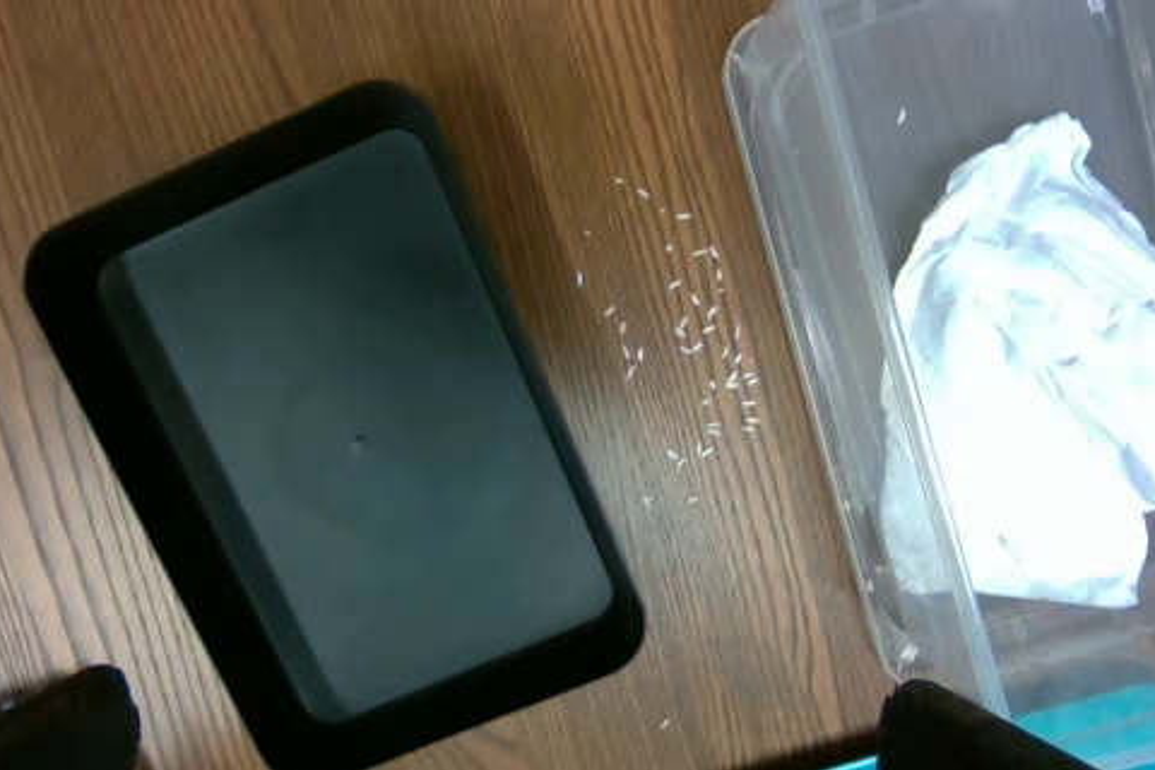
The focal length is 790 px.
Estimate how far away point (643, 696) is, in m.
0.391
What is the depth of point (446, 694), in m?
0.388
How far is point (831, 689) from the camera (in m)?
0.389
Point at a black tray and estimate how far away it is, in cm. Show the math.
Location: (273, 304)
Opposite edges: (210, 157), (454, 733)
Size in the image = √((454 − 210)² + (733 − 157)²) = 626 px
Actual size ≈ 28.8 cm
Distance = focal length × actual size / size in the image = 790 × 28.8 / 626 = 36.3 cm
